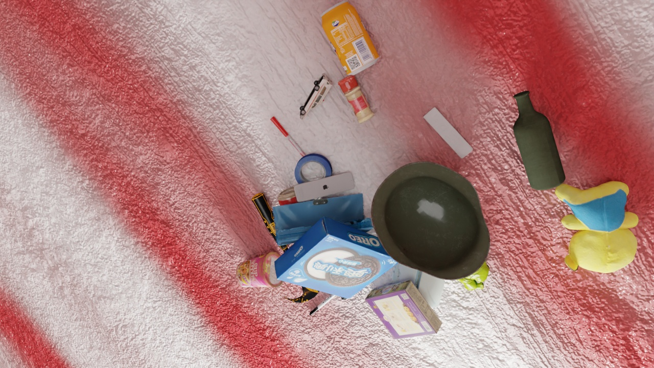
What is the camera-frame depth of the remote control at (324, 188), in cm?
115.0
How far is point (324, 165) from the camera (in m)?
1.152
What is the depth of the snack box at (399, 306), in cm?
120.1
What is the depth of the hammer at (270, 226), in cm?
124.7
